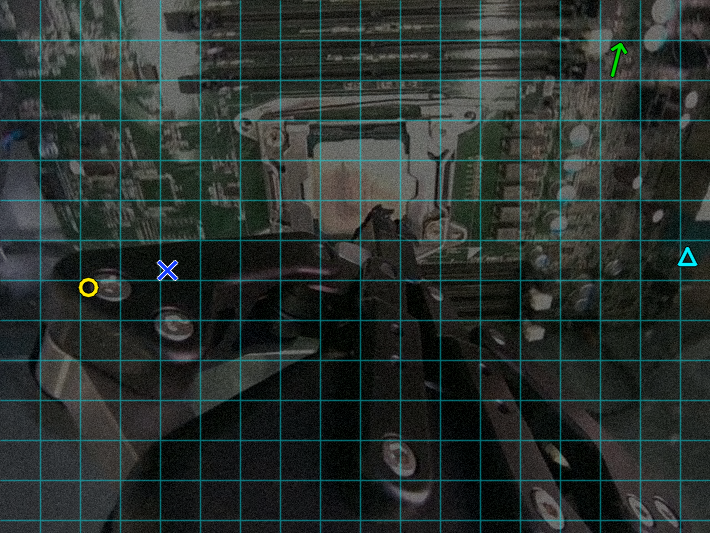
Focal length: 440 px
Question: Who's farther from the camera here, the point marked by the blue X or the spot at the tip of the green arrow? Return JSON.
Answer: {"answer": "spot at the tip of the green arrow"}

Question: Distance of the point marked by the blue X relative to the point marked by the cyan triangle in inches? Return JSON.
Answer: {"answer_in": 9.1}

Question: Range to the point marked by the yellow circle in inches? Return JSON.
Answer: {"answer_in": 2.7}

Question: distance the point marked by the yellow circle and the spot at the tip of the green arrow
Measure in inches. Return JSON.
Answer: {"answer_in": 7.8}

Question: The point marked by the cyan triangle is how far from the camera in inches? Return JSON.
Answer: {"answer_in": 8.2}

